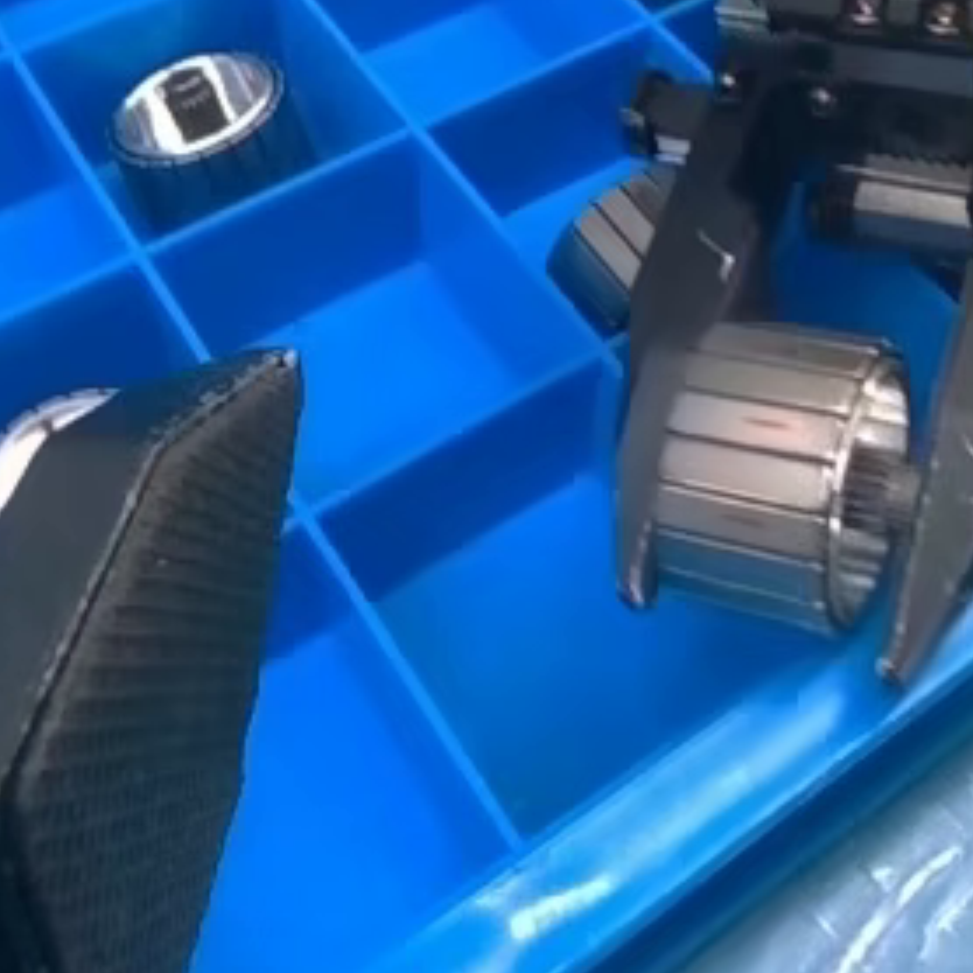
<question>Looking at the metal roller at (778, 509), how wide is it?</question>
<answer>3.0 centimetres</answer>
<question>Need depth of the blue tray from the camera.</question>
<answer>15.3 centimetres</answer>
<question>I'd like the distance from the camera to the metal roller at (778, 509).</question>
<answer>15.7 centimetres</answer>
